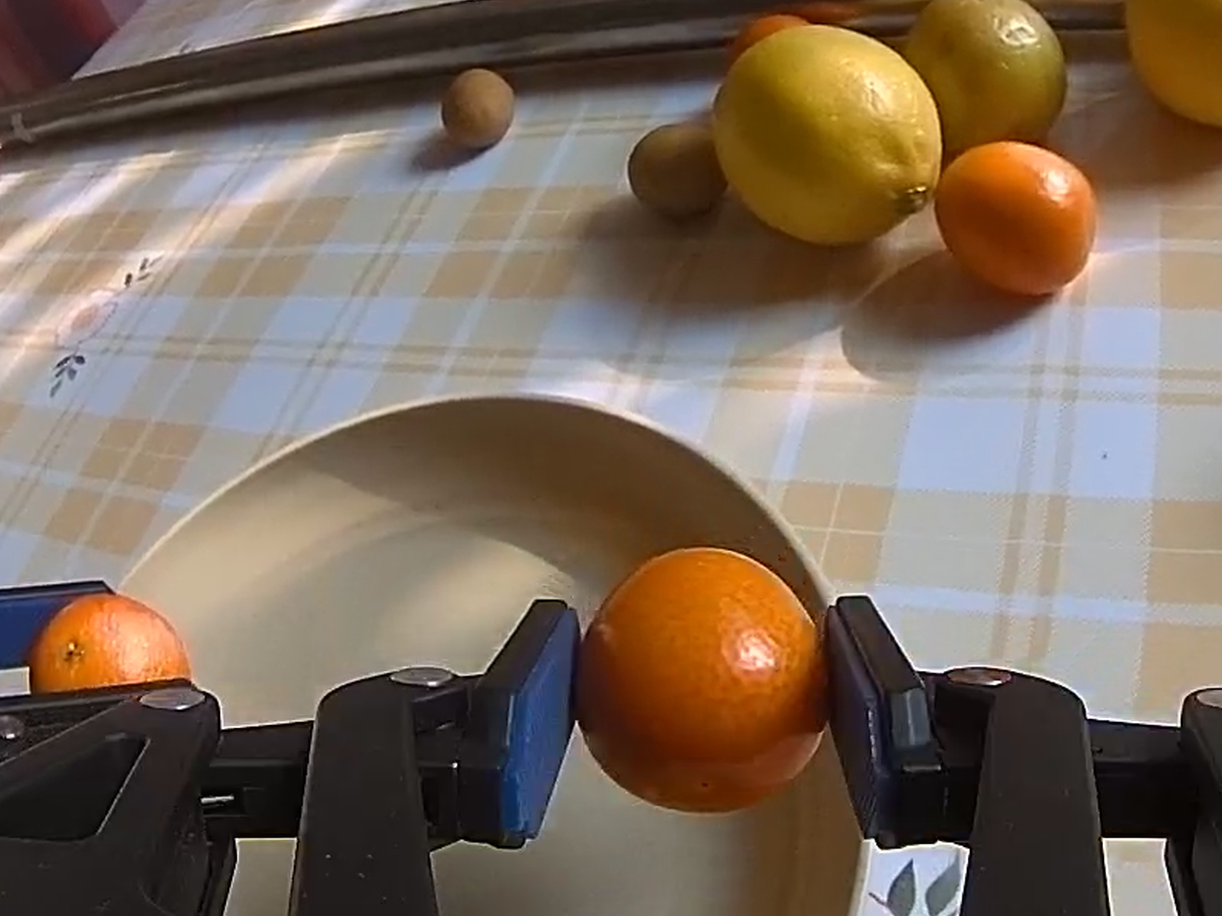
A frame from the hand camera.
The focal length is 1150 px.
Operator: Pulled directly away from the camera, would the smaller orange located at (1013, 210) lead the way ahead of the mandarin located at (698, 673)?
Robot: yes
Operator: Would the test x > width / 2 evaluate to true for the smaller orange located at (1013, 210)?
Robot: yes
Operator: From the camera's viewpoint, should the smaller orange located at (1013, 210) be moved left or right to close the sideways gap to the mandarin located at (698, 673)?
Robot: left
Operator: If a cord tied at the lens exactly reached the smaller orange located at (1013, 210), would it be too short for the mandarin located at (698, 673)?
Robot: no
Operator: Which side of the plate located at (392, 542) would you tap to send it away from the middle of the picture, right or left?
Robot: right
